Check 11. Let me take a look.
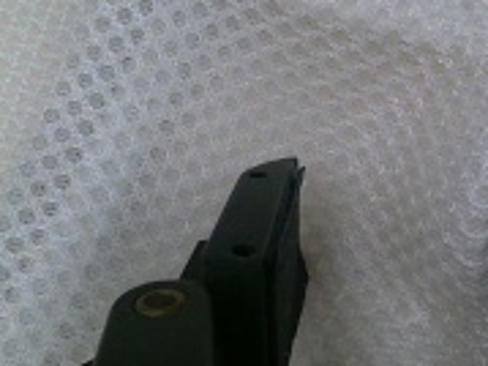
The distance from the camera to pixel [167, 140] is 106 mm.
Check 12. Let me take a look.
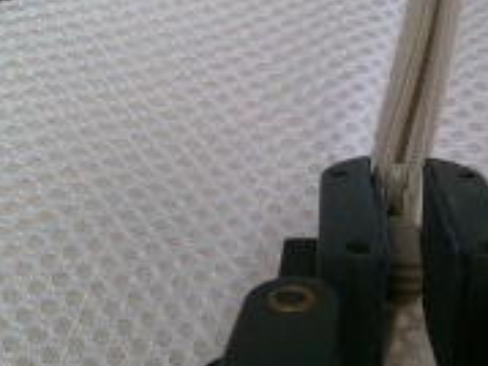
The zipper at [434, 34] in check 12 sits 146 mm from the camera.
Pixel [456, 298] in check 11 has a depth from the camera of 86 mm.
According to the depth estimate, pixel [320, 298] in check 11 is 96 mm from the camera.
